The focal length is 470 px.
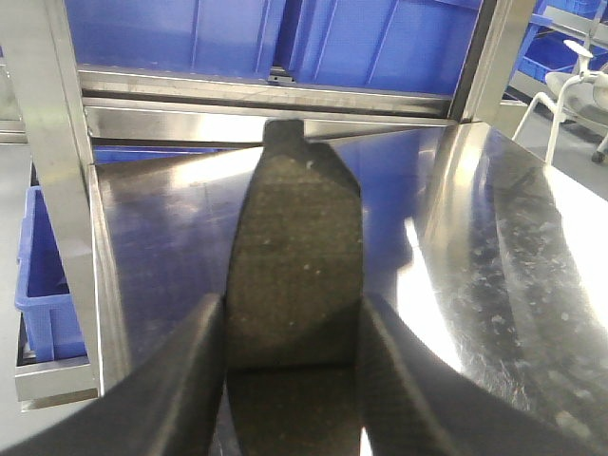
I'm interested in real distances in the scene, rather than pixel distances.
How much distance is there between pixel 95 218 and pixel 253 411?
1.404ft

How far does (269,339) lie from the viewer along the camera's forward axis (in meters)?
0.112

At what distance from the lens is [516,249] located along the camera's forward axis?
512 millimetres

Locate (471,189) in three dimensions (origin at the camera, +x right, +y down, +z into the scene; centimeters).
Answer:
(23.2, -2.3, 61.0)

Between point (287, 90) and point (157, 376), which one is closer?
point (157, 376)

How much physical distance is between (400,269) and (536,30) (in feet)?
2.290

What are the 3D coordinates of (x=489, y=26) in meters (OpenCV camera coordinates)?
(0.289, -0.265, 0.690)

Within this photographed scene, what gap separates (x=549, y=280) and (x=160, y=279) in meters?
0.380

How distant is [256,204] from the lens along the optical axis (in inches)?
4.38

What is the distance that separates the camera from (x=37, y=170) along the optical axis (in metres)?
0.555

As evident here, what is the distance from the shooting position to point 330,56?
72.8 cm

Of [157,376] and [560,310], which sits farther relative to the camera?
[560,310]

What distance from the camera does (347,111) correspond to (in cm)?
73.7

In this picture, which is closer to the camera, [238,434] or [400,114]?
[238,434]

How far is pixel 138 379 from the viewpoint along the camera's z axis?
0.078m

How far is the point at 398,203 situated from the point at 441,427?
51.8cm

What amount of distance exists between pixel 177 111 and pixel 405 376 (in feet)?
1.829

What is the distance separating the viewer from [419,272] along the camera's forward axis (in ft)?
1.528

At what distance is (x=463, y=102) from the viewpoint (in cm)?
76.5

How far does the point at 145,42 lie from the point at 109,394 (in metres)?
0.672

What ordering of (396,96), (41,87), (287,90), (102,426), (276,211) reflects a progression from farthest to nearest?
(396,96), (287,90), (41,87), (276,211), (102,426)

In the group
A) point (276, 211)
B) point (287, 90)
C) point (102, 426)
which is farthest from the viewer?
point (287, 90)

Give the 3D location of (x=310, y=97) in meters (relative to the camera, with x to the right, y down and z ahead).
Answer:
(0.026, -0.163, 0.694)
